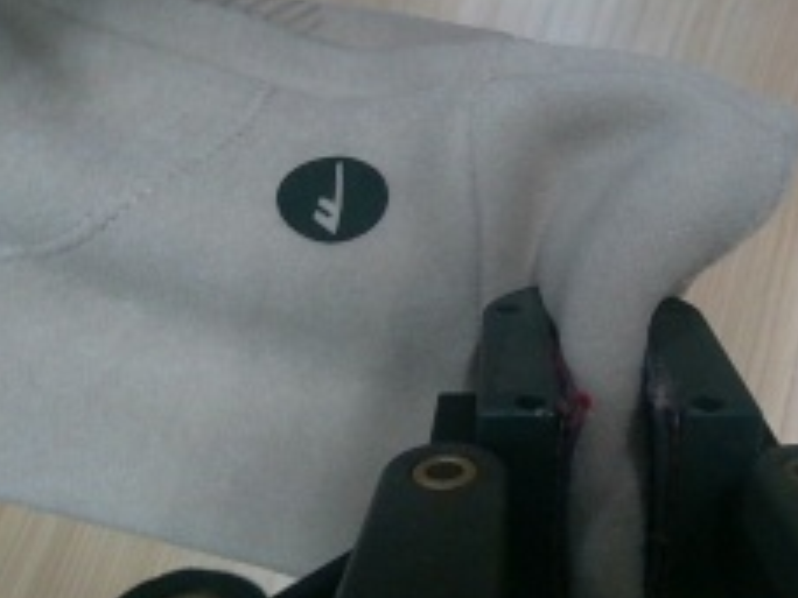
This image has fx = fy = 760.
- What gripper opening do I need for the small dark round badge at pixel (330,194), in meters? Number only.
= 0.015
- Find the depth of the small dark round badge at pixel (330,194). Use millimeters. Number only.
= 119
